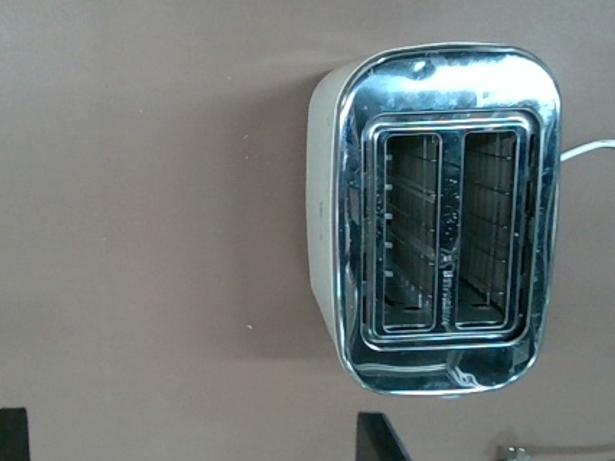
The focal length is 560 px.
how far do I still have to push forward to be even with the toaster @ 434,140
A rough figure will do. 23cm
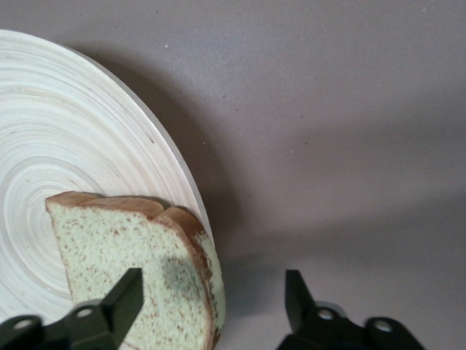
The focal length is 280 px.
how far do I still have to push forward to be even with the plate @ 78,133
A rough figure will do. 5cm
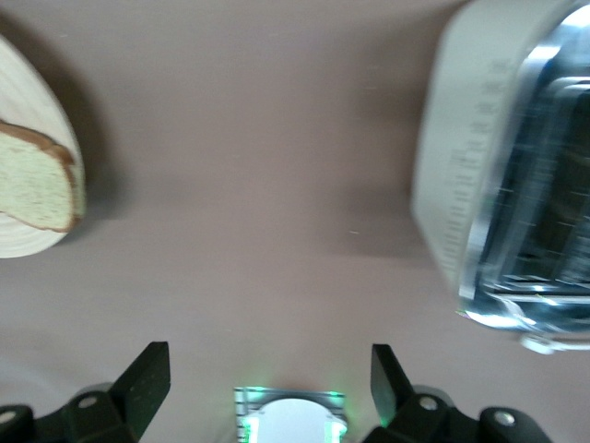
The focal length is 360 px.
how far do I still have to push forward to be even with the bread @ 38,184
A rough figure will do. 26cm
